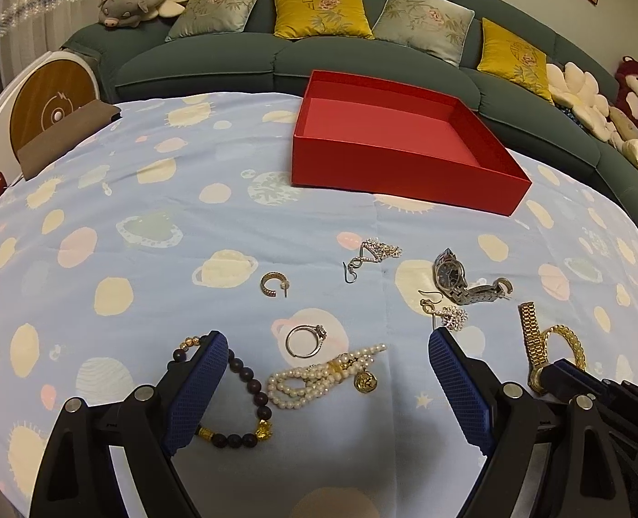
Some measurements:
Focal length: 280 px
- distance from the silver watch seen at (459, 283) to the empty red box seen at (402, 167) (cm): 11.0
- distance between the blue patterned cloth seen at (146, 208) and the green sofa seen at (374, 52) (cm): 94.4
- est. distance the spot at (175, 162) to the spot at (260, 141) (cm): 9.9
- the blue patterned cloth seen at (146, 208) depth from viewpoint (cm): 22.1
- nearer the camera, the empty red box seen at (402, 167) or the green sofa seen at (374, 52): empty red box
